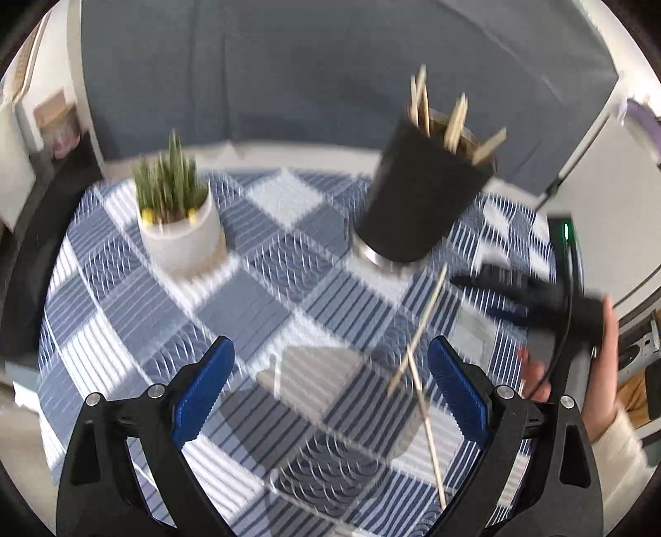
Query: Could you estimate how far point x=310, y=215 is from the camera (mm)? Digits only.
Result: 312
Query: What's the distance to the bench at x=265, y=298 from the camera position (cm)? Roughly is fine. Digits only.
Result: 24
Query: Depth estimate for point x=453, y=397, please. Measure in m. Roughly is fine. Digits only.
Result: 0.08
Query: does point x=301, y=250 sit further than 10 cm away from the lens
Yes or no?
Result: yes
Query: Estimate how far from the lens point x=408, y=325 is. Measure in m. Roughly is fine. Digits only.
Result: 0.26
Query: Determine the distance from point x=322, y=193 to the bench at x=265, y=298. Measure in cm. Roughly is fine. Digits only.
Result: 17
